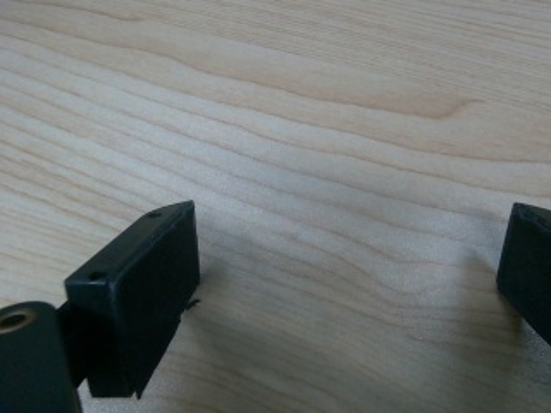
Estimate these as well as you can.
Between the surface at [260, 332] and the surface at [162, 234], how far is it, in centimetres? Just the number. Answer: 3.9
In this image, is the surface at [171, 138] over 7cm away from the camera? Answer: yep
Estimate the camera's range to the surface at [260, 332]. Measure in centimetres. Just the number. Answer: 9.7
Which one's further back, the surface at [162, 234] or the surface at [438, 102]? Answer: surface at [438, 102]
Measure how far the surface at [202, 250] and the surface at [171, 138] are from each other. Measure in centimetres. Just the number. Answer: 4.2
Which is nearer to us in this shot, the surface at [396, 326] or the surface at [534, 138]? Answer: surface at [396, 326]
Camera-to-surface at [202, 250] range, in centimetres? Just the number. Answer: 11.0
How far is the surface at [534, 138] located from the surface at [396, 326], in centimetres? Just the number. Answer: 7.9
